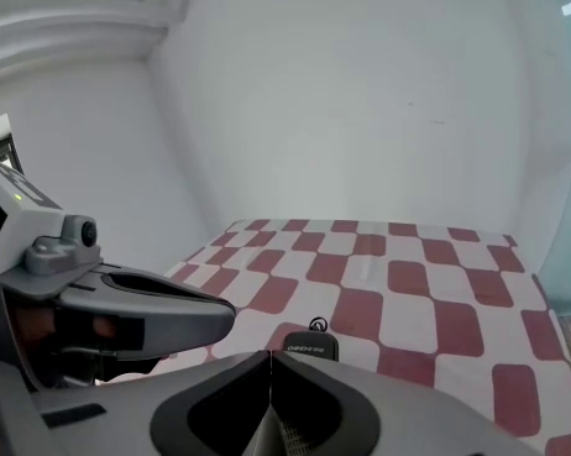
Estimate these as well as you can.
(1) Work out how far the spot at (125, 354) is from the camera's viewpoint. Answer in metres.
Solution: 0.061 m
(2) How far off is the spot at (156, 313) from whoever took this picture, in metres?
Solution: 0.074 m
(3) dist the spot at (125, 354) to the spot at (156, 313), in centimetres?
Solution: 2.9 cm
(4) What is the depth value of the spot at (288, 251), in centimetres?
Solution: 41.6 cm
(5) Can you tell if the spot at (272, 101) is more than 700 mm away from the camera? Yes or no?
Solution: Yes
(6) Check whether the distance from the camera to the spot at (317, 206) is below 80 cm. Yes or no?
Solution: No
